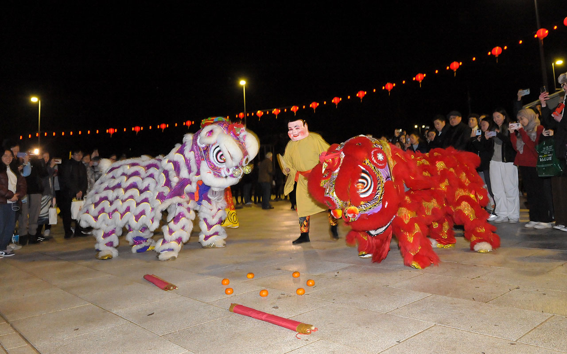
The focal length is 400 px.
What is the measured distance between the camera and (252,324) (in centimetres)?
267

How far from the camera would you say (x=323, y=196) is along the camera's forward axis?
12.6ft

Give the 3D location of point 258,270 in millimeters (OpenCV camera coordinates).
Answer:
(-265, 1008, 4281)

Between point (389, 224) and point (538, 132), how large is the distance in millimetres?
3633

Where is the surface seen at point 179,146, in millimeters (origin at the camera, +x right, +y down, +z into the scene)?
(-1416, -412, 5402)

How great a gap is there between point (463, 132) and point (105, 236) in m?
5.56

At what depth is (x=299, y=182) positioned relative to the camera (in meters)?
5.96

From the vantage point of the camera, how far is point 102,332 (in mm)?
2676

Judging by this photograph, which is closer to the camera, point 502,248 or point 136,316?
point 136,316

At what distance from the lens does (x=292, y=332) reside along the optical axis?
2.49 metres

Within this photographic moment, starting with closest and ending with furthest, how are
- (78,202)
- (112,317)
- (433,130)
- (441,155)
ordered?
1. (112,317)
2. (441,155)
3. (78,202)
4. (433,130)

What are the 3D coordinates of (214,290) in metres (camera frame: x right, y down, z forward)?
(-0.62, 1.02, 3.55)

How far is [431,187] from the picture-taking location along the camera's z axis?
406cm

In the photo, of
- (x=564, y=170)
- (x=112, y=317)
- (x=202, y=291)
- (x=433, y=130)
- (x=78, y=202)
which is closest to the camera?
(x=112, y=317)

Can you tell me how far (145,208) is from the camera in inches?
204

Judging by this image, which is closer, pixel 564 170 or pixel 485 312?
pixel 485 312

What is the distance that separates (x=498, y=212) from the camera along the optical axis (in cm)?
698

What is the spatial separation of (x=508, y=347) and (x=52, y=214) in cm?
801

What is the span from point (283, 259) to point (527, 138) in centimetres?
427

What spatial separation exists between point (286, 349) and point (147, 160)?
166 inches

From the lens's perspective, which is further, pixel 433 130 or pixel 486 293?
pixel 433 130

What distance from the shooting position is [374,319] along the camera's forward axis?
2648 millimetres

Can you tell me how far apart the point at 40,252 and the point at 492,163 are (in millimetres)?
7589
